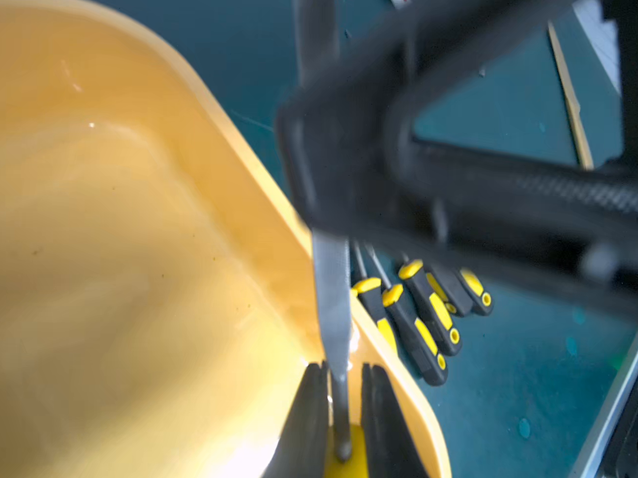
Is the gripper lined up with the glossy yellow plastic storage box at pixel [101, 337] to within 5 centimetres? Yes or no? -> no
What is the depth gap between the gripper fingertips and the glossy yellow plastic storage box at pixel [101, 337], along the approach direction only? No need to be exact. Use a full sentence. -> Along where the gripper points, the separation between its tips and the glossy yellow plastic storage box at pixel [101, 337] is 4 centimetres.
